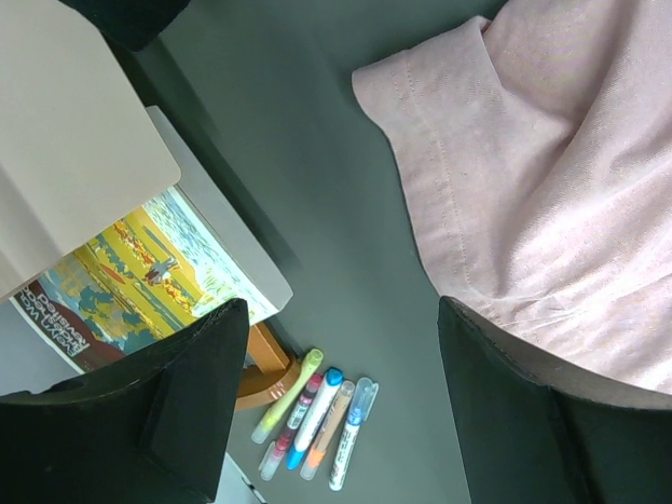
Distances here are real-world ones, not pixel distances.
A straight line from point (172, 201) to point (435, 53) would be 14.6 cm long.
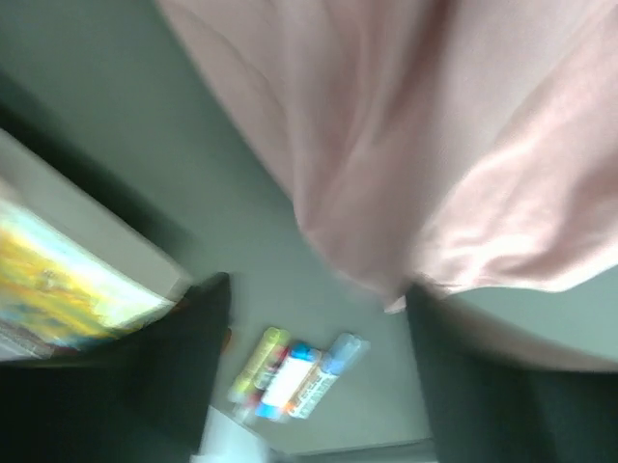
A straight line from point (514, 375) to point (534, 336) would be 19.5 cm long.
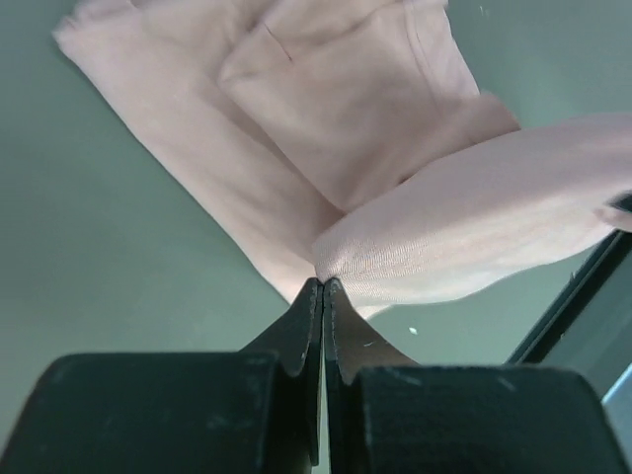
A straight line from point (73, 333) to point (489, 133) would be 29.1 cm long.
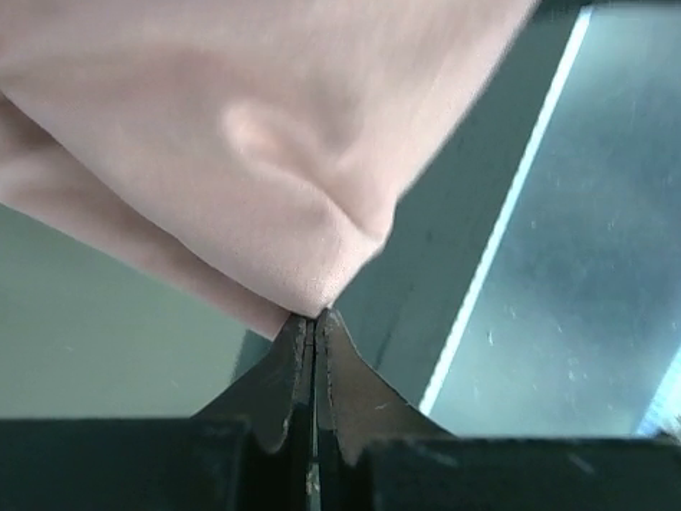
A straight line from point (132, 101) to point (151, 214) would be 3.1 cm long.
